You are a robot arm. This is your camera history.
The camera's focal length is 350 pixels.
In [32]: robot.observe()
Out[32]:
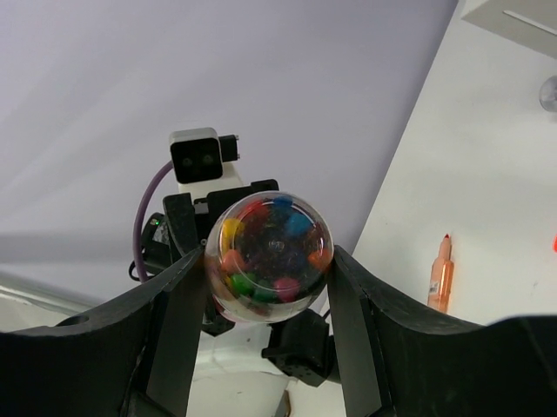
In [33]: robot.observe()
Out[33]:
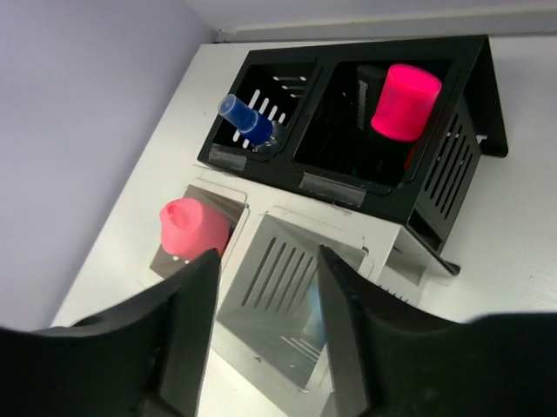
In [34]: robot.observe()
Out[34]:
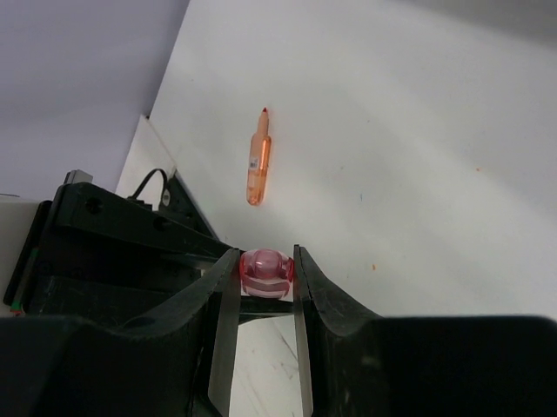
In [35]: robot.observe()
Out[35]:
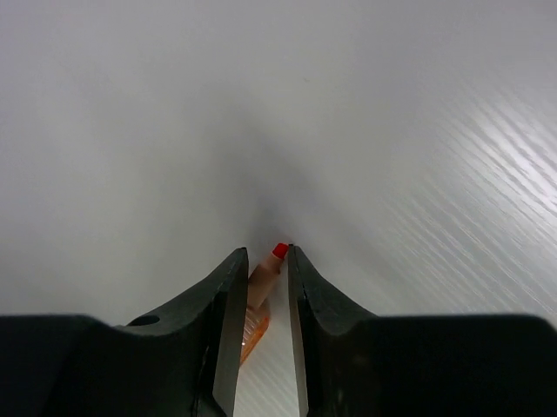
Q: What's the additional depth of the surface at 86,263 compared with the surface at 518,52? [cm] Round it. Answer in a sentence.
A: The surface at 86,263 is 5 cm farther back.
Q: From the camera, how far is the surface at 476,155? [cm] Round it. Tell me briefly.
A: Depth: 13 cm.
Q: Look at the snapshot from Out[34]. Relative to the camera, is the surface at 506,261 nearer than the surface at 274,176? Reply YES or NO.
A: YES.
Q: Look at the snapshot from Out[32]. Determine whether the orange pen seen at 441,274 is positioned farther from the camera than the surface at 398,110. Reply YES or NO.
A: NO.
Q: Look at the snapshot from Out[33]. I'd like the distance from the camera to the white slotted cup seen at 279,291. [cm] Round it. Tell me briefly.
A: Roughly 25 cm.
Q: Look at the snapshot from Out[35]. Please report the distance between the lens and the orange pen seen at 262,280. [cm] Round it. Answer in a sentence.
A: Its depth is about 15 cm.
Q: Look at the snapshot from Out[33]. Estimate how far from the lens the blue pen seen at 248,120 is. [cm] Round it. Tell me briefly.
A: Somewhere near 25 cm.
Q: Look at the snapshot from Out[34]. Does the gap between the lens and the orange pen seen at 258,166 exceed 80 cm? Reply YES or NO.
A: NO.
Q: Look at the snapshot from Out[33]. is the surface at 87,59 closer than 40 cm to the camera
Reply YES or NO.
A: NO.
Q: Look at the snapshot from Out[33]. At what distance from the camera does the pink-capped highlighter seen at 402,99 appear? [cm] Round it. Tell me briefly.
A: Depth: 16 cm.
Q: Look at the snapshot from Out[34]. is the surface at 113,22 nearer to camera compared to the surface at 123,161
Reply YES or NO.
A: YES.
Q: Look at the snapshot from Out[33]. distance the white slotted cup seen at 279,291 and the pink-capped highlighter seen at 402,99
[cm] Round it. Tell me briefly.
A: Close to 15 cm.
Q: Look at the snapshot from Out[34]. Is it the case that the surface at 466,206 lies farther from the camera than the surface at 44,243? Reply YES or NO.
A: YES.
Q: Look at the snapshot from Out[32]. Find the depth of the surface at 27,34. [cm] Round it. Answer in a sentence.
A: The surface at 27,34 sits about 61 cm away.
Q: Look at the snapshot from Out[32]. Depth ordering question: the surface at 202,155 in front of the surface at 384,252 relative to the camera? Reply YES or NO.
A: YES.
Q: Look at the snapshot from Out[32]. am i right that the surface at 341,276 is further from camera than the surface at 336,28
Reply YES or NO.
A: NO.
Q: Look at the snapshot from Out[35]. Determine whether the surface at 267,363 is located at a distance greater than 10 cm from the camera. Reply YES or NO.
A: YES.
